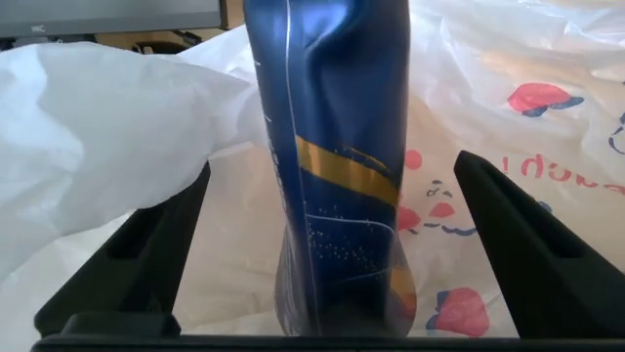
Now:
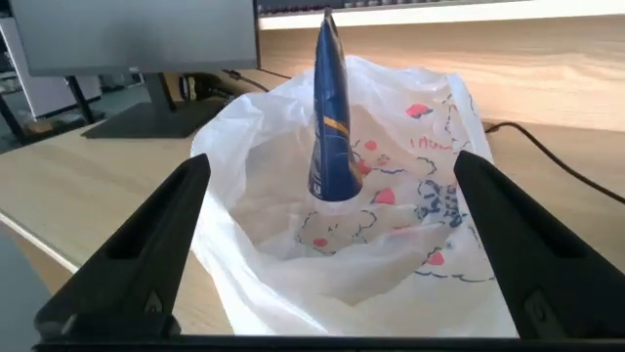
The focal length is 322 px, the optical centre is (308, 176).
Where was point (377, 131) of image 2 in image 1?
[434, 140]
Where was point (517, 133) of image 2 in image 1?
out of view
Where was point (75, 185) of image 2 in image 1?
out of view
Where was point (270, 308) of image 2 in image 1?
out of view
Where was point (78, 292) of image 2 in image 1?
on the gripper
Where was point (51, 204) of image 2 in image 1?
out of view
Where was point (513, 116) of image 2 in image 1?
out of view
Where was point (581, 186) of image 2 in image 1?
out of view
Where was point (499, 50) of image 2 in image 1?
out of view
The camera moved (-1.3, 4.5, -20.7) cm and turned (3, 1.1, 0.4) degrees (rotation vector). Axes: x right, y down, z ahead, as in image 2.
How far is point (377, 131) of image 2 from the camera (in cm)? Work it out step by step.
In image 1: (434, 140)
Lens distortion: small
With the camera's turn undone = (434, 140) rotated by (-3, -1.1, -0.4) degrees = (426, 156)
Parallax in x = 426 - 377 = 49 px
Pixels from centre = 426 - 308 = 118 px
Depth = (focal length * move right - pixels from centre * move ahead) / parallax = (322 * (-1.3) - 118 * (-20.7)) / 49 = (-418.6 - (-2442.6)) / 49 = 2024 / 49 = 41.3 cm
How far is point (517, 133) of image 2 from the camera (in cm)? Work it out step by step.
In image 1: out of view, so can't triangulate
Depth: about 46.0 cm
